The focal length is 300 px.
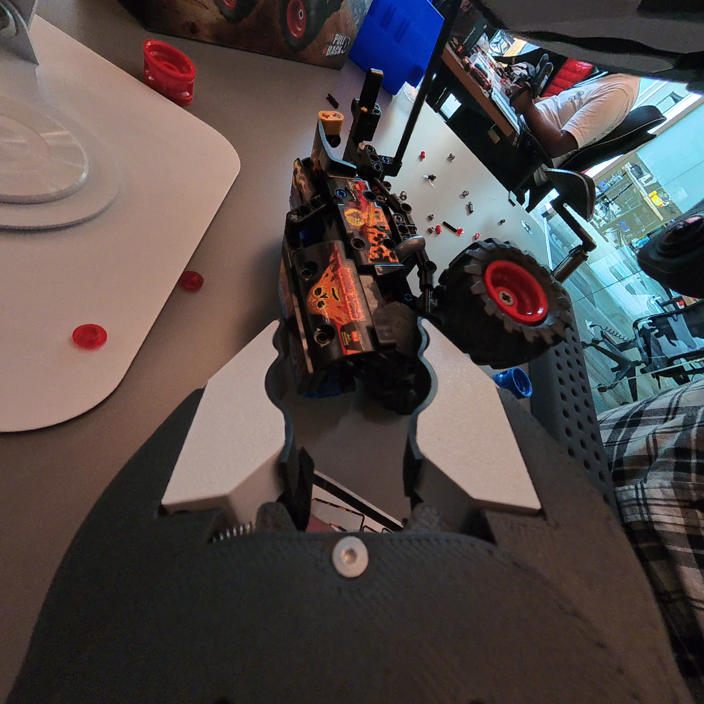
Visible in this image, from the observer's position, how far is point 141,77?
0.21 m

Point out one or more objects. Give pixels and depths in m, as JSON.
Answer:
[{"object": "red round stud", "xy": [90, 336], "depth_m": 0.125}, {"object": "blue bin", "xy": [396, 42], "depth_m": 0.412}, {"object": "perforated grey stand", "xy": [564, 399], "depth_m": 0.319}, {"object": "red wheel hub", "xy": [169, 70], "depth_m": 0.199}]

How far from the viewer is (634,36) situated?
112 mm

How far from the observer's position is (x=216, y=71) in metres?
0.26

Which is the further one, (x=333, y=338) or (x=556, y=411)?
(x=556, y=411)

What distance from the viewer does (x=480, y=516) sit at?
60 mm

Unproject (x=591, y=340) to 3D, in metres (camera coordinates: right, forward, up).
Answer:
(2.262, 2.784, 0.112)

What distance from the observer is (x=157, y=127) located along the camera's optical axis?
19.2cm

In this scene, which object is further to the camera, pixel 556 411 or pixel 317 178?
pixel 556 411

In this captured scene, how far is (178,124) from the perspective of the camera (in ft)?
0.66

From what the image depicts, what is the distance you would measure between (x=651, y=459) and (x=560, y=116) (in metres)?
1.78

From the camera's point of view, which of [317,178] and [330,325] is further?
[317,178]

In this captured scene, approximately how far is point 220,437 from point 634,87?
2.02m

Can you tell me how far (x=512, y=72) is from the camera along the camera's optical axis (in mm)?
1753

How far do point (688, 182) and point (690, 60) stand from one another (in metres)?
4.64

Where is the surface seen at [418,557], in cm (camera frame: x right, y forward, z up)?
(1.1, 4.9, -3.4)

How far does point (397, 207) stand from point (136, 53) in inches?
9.00

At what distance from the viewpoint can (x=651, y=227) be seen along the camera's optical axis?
354.1cm
